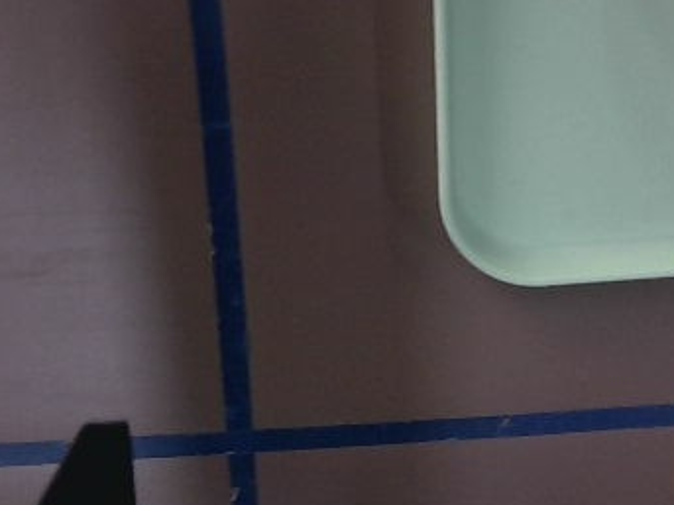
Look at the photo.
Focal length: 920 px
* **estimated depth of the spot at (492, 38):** 292 mm
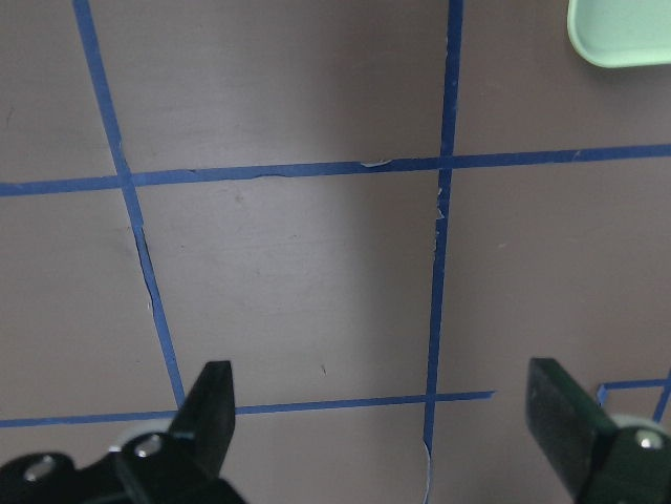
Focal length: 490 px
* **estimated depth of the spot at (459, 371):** 461 mm
